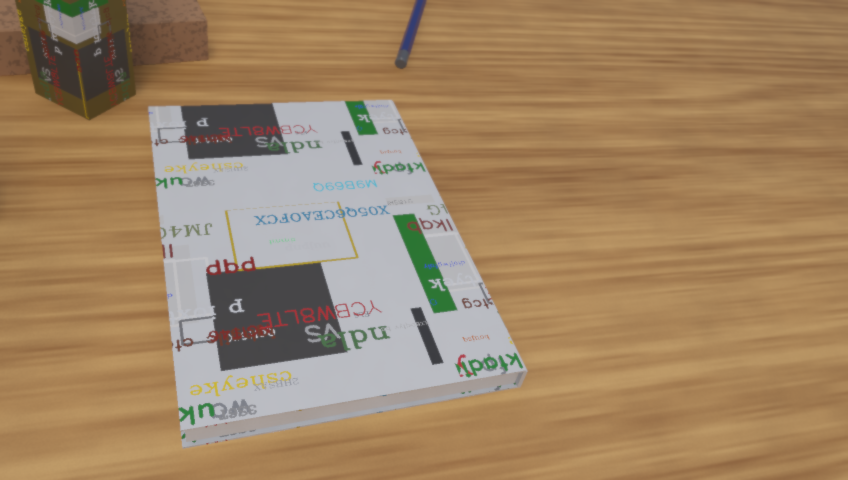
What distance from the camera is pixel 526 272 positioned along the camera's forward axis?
379 millimetres

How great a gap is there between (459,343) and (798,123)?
1.255 feet

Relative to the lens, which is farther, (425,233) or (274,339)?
(425,233)

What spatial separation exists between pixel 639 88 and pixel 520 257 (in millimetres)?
234

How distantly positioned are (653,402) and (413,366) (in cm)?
11.4

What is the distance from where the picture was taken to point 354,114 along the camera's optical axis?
0.43 metres

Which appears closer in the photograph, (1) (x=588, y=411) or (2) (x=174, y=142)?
(1) (x=588, y=411)

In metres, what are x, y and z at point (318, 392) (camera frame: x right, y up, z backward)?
(-0.042, -0.061, -0.288)

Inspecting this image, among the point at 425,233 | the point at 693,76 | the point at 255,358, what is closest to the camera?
the point at 255,358

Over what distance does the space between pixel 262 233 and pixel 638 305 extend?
0.20 m

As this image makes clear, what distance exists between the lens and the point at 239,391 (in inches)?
11.12

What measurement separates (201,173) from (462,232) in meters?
0.14

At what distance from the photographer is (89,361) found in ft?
0.97

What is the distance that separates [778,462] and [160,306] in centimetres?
28.2

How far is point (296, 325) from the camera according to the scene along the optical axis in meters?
0.31

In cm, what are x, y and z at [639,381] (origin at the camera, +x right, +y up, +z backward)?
(10.1, -6.6, -33.9)

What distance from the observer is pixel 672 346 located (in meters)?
0.36

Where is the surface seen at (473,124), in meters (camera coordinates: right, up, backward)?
(0.032, 0.076, -0.474)

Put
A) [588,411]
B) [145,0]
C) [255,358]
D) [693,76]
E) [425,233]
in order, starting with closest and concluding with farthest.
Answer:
1. [255,358]
2. [588,411]
3. [425,233]
4. [145,0]
5. [693,76]

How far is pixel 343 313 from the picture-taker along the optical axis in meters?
0.32

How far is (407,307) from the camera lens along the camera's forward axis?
1.081 feet

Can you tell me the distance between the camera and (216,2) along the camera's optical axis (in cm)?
53.3
